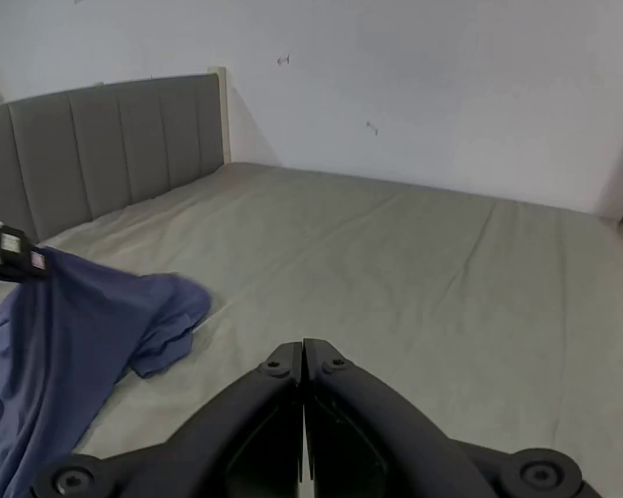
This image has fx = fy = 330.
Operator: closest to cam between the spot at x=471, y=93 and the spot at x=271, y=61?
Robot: spot at x=471, y=93
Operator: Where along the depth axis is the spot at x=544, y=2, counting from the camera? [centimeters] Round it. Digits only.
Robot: 61
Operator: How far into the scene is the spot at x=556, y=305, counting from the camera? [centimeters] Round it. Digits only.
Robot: 48
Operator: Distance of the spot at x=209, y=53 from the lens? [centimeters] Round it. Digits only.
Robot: 112
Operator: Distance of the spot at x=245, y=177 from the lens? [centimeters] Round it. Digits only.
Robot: 108
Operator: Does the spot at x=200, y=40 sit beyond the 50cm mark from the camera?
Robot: Yes.
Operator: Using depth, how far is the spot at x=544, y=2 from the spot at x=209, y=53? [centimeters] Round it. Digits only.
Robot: 121
